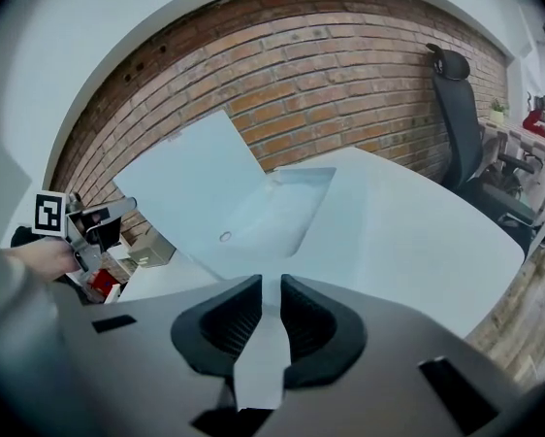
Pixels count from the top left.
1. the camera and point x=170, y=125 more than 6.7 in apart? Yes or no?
Yes.
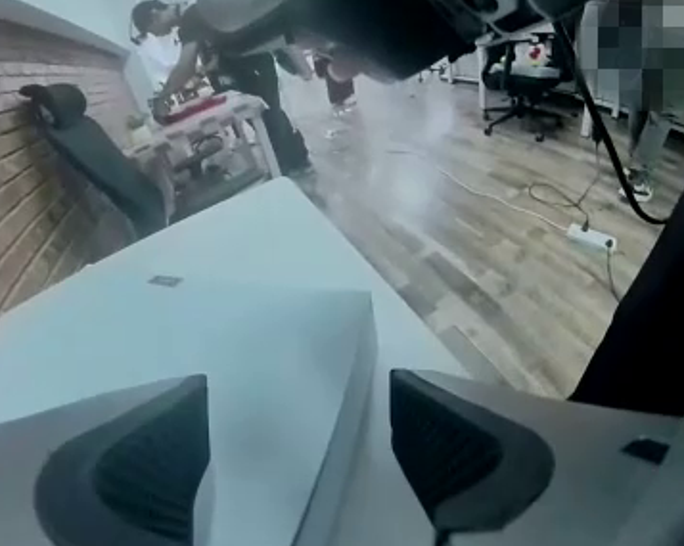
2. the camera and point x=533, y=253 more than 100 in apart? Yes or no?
No.
